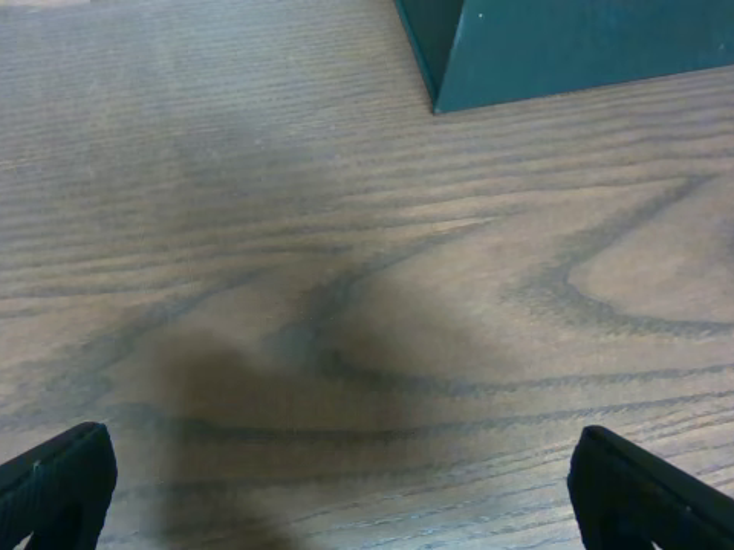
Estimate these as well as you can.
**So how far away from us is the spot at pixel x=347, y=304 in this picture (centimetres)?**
21 centimetres

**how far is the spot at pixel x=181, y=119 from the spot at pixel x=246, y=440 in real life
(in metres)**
0.16 metres

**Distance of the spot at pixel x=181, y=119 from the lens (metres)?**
0.24 metres

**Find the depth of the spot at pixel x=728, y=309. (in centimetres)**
22 centimetres

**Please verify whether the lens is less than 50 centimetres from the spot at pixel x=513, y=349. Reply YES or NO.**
YES

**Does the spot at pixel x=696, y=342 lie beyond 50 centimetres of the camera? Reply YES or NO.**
NO

